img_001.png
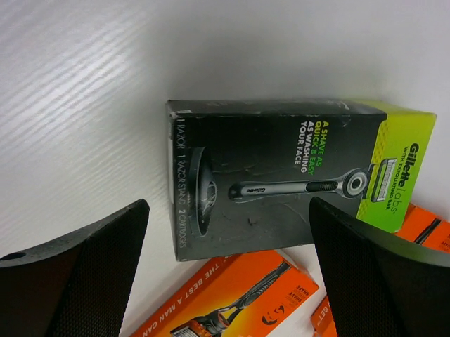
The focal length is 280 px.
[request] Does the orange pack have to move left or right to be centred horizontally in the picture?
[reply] left
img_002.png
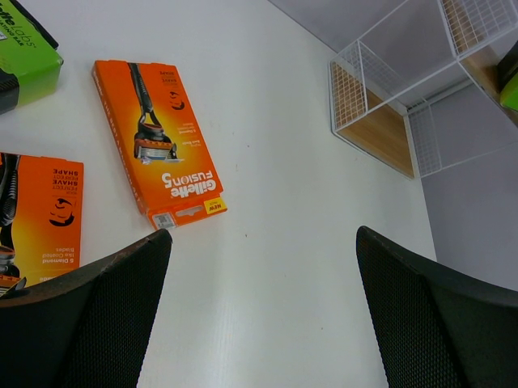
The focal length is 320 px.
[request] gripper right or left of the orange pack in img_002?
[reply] right
